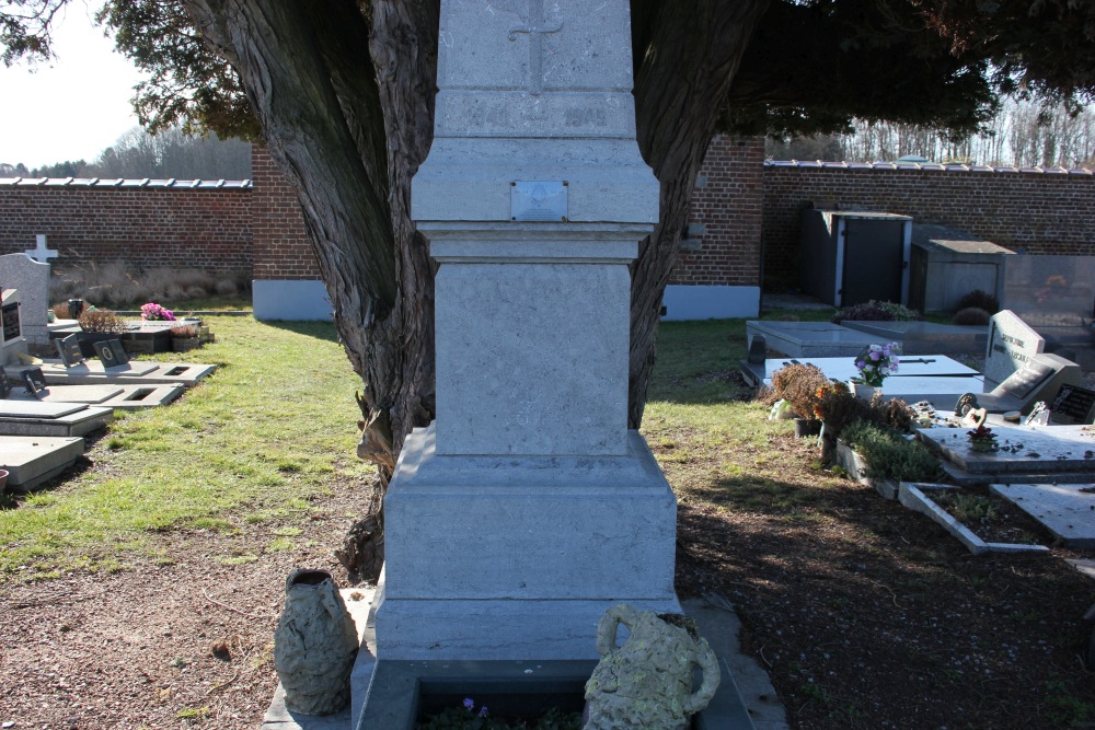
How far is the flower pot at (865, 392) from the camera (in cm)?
798.4
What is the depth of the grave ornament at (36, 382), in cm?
880.5
